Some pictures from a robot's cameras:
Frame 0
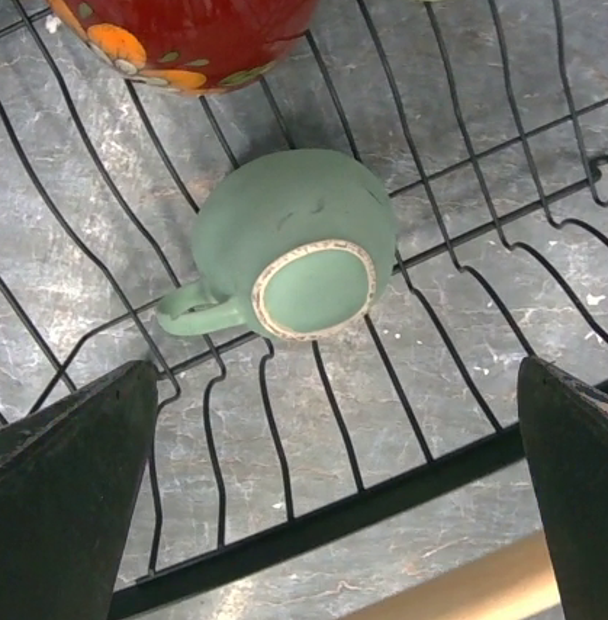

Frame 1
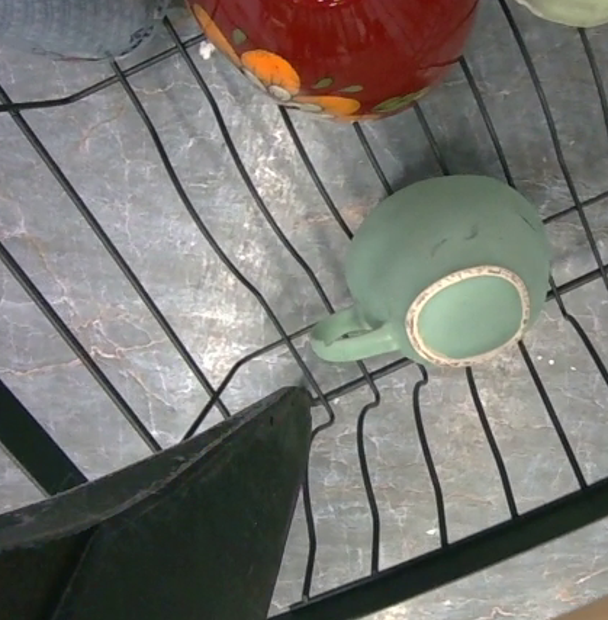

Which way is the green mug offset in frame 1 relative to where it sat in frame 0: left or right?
right
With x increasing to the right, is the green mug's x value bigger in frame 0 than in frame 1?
no
